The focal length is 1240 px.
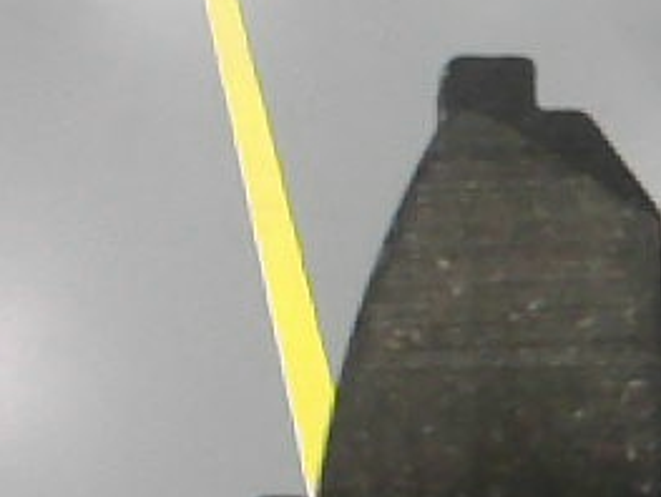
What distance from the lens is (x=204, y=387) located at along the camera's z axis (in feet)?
4.916

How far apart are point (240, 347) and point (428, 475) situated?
1427 millimetres

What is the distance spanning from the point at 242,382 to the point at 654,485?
1.388 metres

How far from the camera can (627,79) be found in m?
1.979

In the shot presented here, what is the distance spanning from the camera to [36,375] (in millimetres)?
1536

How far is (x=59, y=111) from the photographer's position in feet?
6.494

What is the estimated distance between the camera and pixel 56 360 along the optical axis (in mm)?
1556

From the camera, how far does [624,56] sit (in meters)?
2.034

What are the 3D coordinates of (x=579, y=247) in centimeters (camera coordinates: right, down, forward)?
(2.9, 0.0, 14.5)

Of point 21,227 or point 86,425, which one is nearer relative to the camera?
point 86,425

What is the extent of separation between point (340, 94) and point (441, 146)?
1.835m

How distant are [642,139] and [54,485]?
0.988 metres

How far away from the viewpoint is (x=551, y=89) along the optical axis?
194.7cm

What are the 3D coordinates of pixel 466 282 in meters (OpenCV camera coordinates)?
(0.016, 0.004, 0.143)

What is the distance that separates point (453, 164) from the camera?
0.508 ft

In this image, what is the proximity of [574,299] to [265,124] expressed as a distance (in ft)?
5.928

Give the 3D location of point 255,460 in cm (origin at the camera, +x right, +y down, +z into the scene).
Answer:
(-8.4, 23.8, 140.6)

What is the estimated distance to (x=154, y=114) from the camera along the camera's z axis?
1.954 meters
